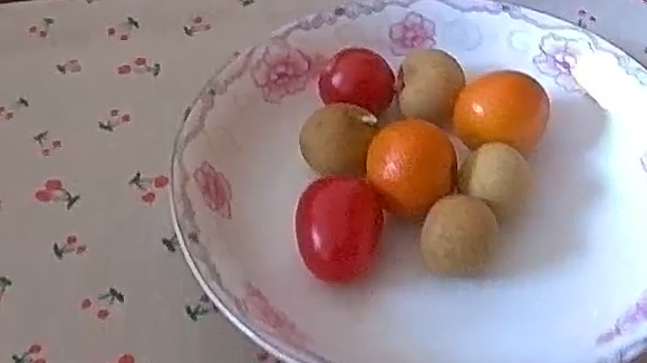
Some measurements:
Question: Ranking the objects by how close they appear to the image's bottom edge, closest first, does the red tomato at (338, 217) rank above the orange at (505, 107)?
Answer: yes

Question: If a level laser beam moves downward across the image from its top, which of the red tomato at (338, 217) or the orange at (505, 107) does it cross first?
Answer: the orange

